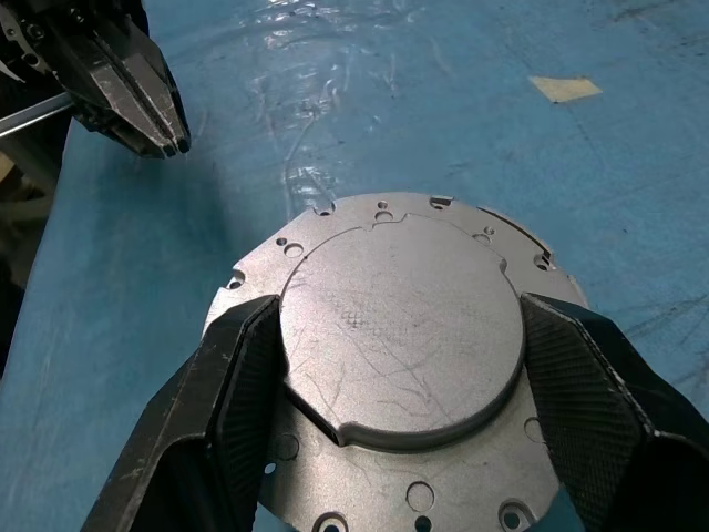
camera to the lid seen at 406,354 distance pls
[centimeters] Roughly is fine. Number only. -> 9
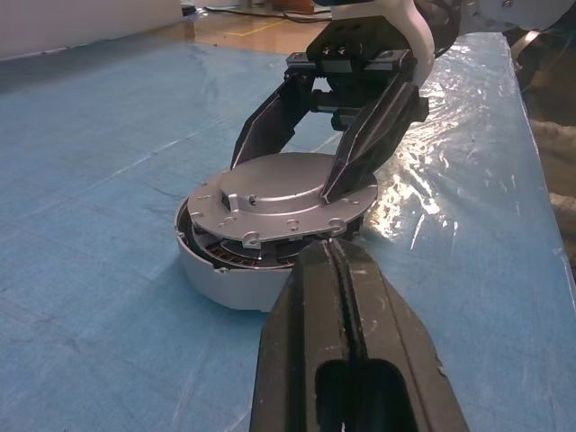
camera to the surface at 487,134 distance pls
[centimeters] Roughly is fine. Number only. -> 34
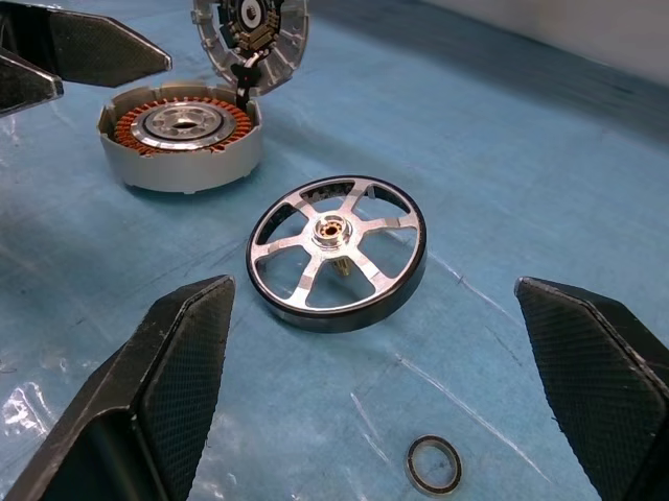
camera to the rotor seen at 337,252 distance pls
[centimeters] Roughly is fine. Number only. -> 18
